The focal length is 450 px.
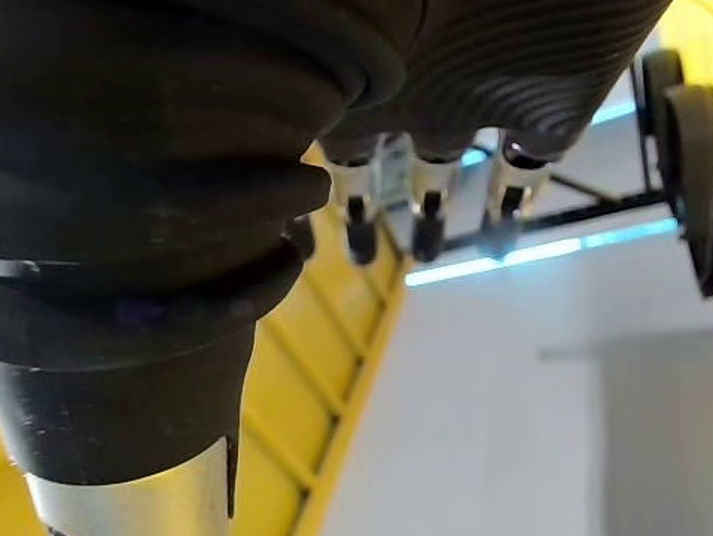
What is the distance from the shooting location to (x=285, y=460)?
2.291ft

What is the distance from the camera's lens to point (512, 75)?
80mm

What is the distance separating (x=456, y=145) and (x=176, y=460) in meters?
0.089

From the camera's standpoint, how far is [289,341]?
2.538 ft

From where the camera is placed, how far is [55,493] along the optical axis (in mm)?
73

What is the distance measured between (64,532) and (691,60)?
89.2cm

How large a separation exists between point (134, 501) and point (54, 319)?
1.67 inches

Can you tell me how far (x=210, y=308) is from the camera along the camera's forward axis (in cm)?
6.4

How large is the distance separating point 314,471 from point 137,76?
31.35 inches

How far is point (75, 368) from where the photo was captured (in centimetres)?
5.6

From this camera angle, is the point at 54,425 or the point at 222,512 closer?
the point at 54,425

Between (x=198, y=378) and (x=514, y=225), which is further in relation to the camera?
(x=514, y=225)

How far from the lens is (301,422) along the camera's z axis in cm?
76.6

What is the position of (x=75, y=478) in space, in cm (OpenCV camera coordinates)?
(-4.5, 3.4, 7.2)

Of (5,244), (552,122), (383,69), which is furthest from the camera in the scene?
(552,122)

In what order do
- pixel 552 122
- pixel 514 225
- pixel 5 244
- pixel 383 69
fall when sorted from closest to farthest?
pixel 5 244, pixel 383 69, pixel 552 122, pixel 514 225

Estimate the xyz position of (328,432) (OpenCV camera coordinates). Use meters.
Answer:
(-0.050, 0.303, 0.813)

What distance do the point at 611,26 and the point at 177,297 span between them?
0.238 ft

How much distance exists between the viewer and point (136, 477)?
7.5 centimetres

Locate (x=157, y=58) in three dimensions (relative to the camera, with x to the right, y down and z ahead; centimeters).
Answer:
(-1.9, -2.0, 4.6)

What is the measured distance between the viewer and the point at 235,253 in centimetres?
6.8

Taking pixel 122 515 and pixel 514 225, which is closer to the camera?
pixel 122 515
